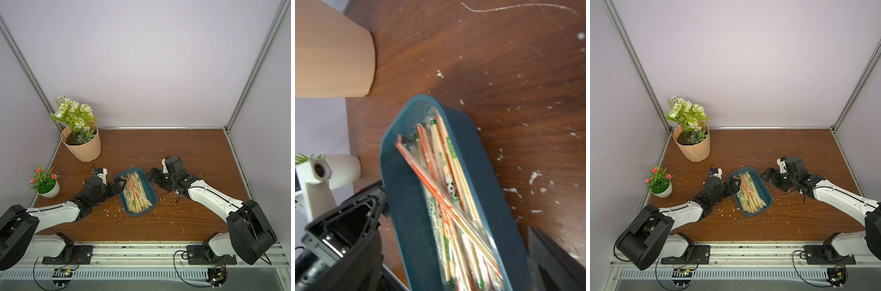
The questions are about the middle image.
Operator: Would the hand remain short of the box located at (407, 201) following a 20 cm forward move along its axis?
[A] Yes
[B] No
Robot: [B]
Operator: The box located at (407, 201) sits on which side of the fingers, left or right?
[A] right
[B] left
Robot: [B]
